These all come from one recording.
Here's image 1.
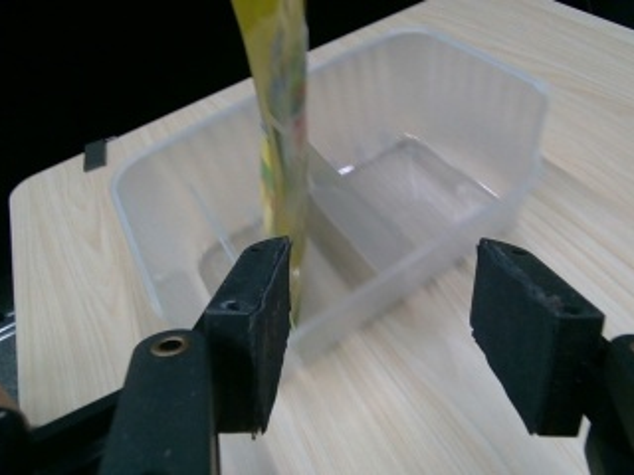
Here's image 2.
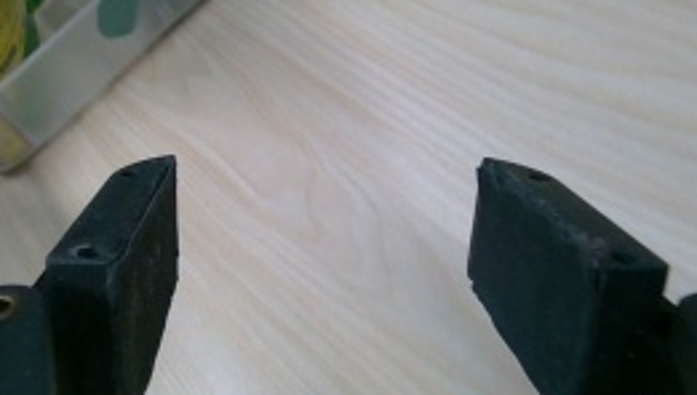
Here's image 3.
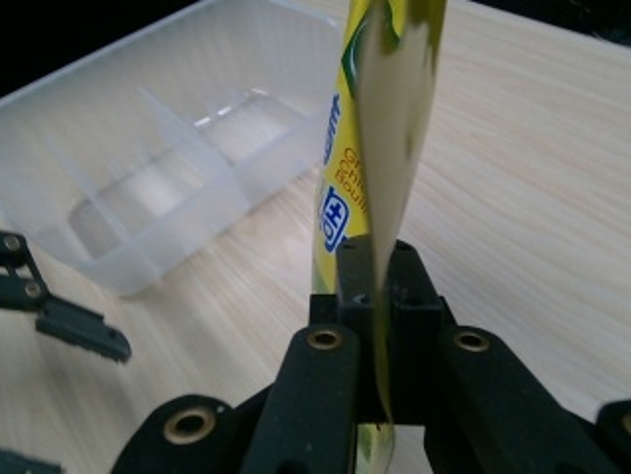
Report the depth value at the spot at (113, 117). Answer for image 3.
Approx. 0.346 m.
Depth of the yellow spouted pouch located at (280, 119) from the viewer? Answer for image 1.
Approx. 0.155 m.
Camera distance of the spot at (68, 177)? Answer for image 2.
Approx. 0.288 m.
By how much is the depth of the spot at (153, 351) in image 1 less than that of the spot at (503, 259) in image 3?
0.192 m.
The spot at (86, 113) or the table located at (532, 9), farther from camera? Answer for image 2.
The spot at (86, 113).
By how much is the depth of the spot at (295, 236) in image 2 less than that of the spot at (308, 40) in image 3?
0.088 m.
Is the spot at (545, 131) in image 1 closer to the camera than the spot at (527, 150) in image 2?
No.
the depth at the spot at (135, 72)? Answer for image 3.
Approx. 0.340 m.
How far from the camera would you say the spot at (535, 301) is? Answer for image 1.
Approx. 0.074 m.
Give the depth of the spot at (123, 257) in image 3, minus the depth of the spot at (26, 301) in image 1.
-0.085 m.
